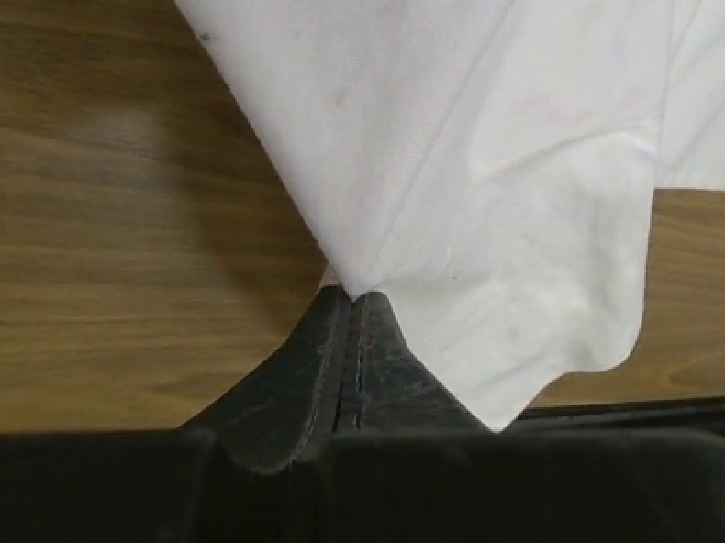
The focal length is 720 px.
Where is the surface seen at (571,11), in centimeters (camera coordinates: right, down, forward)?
(6.9, -8.6, 23.0)

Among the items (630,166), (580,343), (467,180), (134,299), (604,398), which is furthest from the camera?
(604,398)

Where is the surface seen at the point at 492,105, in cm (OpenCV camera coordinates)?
(4.3, -5.5, 23.2)

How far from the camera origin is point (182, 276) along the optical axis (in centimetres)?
21.8

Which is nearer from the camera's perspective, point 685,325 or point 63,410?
point 63,410

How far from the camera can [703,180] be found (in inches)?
12.93

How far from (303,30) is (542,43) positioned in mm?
88

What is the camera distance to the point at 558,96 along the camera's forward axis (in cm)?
24.4

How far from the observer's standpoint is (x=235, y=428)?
0.08 metres

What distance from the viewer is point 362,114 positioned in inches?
7.98

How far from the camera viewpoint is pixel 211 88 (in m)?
0.19

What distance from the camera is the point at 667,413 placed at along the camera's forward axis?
1.381 feet

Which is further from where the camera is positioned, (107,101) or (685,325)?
(685,325)

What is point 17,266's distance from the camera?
0.628 feet

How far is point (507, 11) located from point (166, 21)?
0.10m

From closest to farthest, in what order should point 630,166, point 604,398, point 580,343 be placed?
1. point 630,166
2. point 580,343
3. point 604,398

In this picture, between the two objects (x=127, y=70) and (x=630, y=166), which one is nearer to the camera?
(x=127, y=70)

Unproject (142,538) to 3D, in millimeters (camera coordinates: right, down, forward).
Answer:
(-10, 12, 33)

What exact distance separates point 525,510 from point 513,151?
223 millimetres

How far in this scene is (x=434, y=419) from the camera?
82 mm

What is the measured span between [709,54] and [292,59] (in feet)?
0.64

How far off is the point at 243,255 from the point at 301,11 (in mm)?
78

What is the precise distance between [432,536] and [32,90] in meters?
0.17
